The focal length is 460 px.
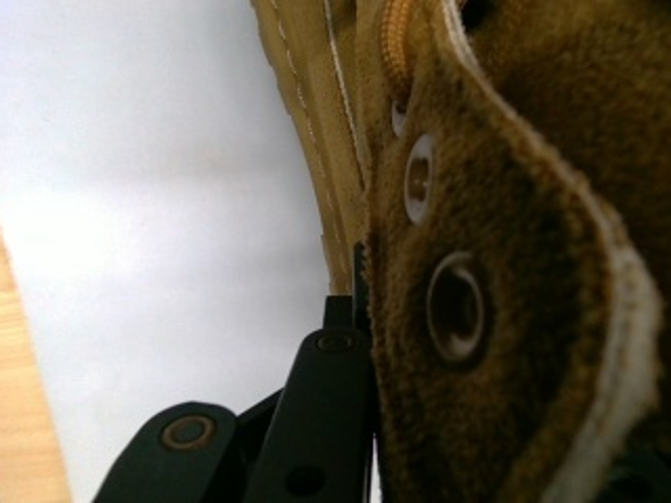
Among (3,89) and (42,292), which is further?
(42,292)

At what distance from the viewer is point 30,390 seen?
0.229m

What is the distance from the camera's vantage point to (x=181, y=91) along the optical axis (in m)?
0.189

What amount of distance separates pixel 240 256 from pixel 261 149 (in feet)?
0.160

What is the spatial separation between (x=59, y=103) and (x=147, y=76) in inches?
1.40

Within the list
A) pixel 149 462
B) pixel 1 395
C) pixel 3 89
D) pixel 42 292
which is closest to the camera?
pixel 149 462

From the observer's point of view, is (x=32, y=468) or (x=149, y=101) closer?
(x=149, y=101)

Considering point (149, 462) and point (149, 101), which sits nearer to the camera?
point (149, 462)

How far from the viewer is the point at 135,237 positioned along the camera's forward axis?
20.2cm

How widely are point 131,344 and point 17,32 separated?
13.3 centimetres

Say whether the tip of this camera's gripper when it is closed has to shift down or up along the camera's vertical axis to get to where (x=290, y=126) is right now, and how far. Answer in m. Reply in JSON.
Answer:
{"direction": "up", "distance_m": 0.061}

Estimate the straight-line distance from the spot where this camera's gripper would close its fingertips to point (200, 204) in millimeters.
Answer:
120

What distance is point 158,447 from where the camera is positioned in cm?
6.5

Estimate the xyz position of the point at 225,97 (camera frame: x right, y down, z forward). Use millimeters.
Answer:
(-45, -64, 191)

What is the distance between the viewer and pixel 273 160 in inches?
7.88

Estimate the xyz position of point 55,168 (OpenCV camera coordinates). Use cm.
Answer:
(-11.3, -3.4, 19.1)

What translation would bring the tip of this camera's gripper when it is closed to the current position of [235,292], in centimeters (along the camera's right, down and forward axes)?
(-6.3, 1.1, 10.2)

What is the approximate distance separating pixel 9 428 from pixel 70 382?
5.0 centimetres

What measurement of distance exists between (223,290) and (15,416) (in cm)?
12.4

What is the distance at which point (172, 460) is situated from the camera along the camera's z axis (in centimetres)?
6.3

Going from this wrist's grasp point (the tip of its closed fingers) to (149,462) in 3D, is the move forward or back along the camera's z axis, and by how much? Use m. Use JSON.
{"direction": "back", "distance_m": 0.050}

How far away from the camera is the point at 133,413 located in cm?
22.5

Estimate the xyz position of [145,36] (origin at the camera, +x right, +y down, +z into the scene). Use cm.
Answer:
(-7.4, -8.4, 18.2)

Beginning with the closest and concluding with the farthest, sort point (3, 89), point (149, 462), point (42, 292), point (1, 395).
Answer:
point (149, 462) < point (3, 89) < point (42, 292) < point (1, 395)

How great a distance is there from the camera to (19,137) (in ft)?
0.613

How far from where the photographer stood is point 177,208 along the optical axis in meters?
0.201
